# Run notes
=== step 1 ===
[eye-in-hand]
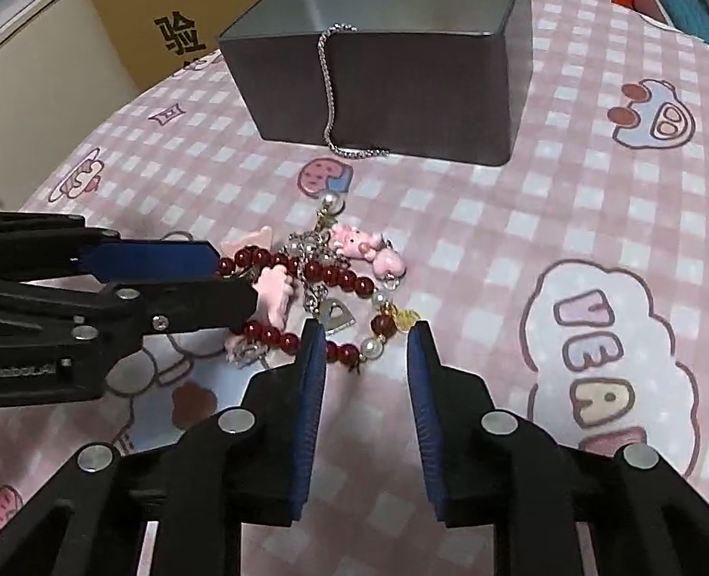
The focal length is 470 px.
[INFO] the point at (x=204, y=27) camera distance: 0.78 metres
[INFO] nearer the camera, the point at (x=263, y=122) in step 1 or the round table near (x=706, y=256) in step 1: the round table near (x=706, y=256) in step 1
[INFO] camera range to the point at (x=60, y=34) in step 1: 0.75 metres
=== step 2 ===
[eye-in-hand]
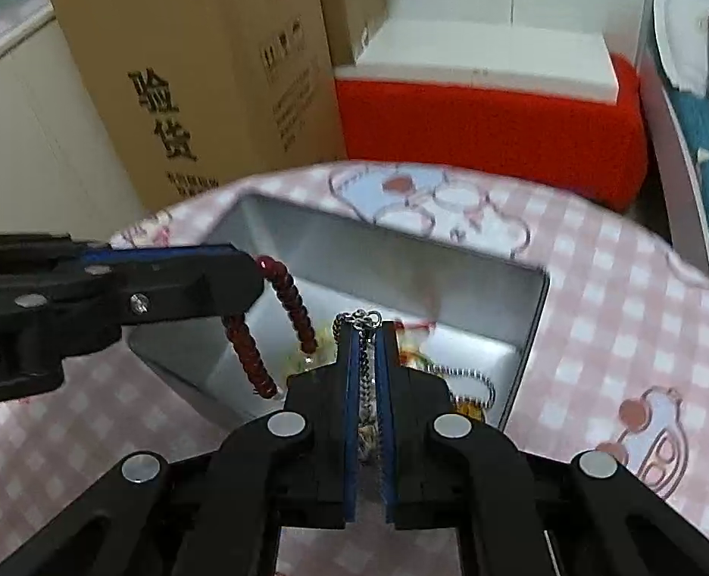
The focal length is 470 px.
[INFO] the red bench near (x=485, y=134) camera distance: 1.02 metres
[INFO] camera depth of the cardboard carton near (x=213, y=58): 0.67 metres
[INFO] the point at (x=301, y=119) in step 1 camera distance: 0.23 metres
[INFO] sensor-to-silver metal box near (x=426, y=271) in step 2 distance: 0.20 metres
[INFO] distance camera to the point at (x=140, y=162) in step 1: 0.27 metres
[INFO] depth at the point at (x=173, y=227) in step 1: 0.23 metres
